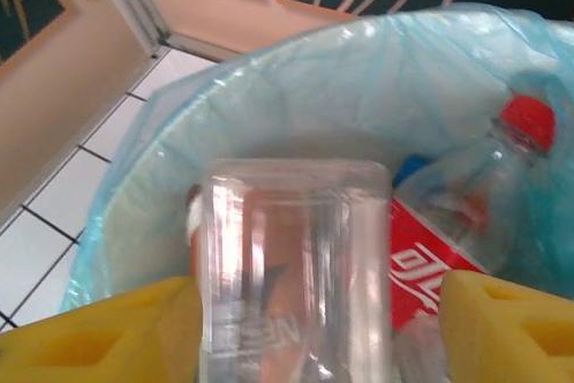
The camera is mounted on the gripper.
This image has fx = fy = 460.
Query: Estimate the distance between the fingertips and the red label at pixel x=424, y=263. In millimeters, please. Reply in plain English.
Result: Right now, the red label at pixel x=424, y=263 is 125 millimeters from the gripper tips.
